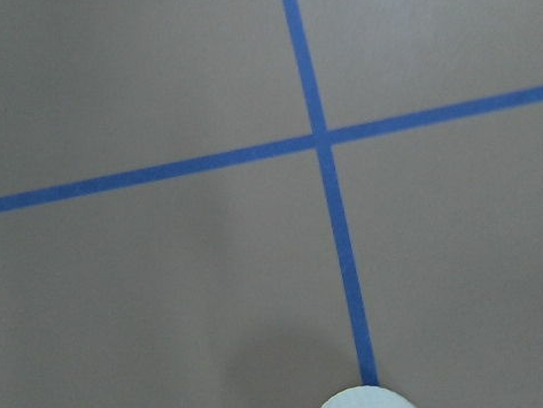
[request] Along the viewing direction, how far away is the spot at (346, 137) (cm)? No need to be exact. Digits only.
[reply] 34
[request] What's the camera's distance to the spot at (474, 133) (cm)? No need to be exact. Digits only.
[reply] 34
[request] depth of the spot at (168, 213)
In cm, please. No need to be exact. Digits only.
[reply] 34
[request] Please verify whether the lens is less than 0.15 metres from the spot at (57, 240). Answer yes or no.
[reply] no
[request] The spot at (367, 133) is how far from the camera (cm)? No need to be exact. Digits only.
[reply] 34
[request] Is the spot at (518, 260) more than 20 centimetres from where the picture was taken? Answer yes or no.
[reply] yes
